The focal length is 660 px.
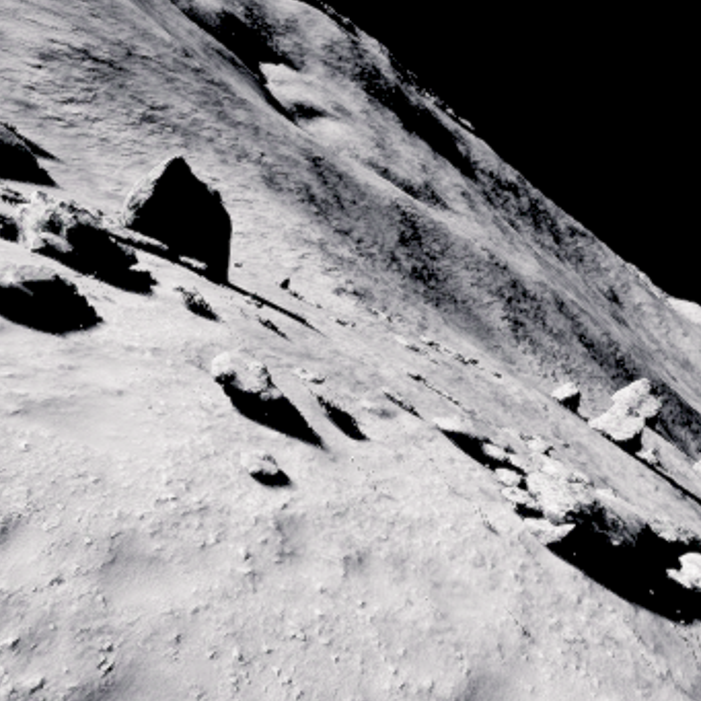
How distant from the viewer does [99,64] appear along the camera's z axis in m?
58.5

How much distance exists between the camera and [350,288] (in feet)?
146

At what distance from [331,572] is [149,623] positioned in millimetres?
2518

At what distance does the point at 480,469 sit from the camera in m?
12.3

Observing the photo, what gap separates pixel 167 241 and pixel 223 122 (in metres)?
54.9

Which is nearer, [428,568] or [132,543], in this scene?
[132,543]

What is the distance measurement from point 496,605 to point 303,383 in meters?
5.39

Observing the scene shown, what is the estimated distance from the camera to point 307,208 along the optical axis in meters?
64.2

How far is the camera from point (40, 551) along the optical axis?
5715mm

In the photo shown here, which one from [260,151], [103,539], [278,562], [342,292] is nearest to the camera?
[103,539]

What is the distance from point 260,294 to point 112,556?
16.8m

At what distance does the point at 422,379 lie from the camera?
22.8m

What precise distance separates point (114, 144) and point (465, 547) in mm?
43357

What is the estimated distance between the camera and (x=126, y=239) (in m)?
17.5

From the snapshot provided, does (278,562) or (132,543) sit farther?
(278,562)

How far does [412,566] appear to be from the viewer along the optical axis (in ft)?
27.5

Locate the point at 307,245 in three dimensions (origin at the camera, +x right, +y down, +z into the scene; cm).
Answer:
(-338, -720, 4868)

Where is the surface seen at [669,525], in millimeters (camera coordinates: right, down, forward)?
(5733, 3287, 12760)

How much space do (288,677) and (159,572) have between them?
1.65 m

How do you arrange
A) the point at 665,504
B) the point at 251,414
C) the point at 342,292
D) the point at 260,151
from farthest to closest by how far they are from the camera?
the point at 260,151, the point at 342,292, the point at 665,504, the point at 251,414

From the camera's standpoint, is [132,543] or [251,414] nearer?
[132,543]

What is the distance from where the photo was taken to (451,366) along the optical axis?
116 ft

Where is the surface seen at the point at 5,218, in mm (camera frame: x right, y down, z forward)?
(-6711, -2546, 12396)
